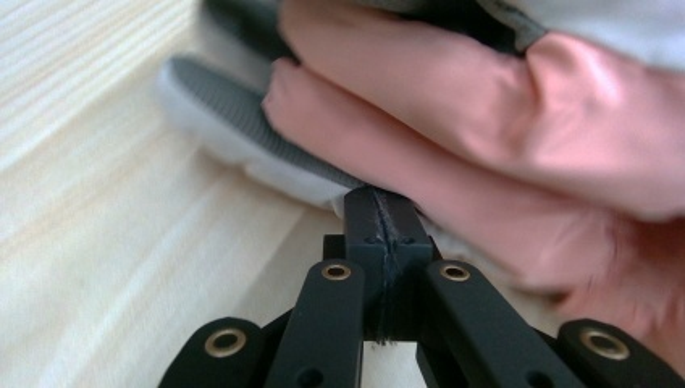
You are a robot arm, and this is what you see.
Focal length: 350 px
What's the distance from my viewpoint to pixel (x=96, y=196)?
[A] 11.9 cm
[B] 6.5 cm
[A] 11.9 cm
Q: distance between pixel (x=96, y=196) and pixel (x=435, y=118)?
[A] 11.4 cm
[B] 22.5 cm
[A] 11.4 cm
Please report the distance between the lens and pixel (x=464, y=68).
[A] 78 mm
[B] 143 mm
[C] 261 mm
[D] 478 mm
[A] 78 mm
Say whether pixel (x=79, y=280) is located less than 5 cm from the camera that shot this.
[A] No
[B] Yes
[A] No
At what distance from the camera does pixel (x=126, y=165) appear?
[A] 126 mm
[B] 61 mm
[A] 126 mm
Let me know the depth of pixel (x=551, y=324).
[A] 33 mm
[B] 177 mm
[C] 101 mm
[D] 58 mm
[C] 101 mm
